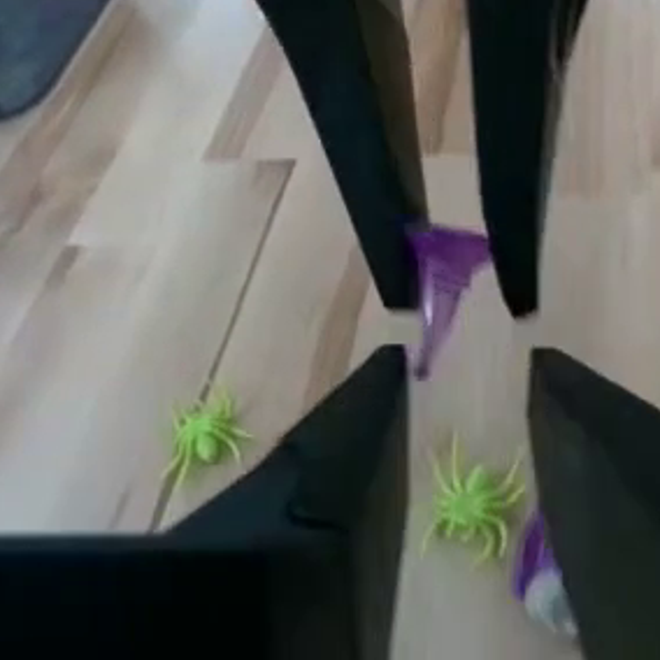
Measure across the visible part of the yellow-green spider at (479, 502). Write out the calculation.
True size: about 2.0 cm
Edges: (437, 493), (512, 509)
Size in the image = sqrt((512 - 437)^2 + (509 - 493)^2) = 77 px
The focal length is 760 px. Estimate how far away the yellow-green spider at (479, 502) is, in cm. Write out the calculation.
Distance = focal length * true size / size in the image = 760 * 2.0 / 77 = 19.7 cm
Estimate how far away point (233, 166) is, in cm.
29.8
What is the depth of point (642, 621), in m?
0.068
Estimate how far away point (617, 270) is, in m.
0.226
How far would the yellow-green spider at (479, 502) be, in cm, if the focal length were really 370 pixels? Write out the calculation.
Distance = focal length * true size / size in the image = 370 * 2.0 / 77 = 9.6 cm
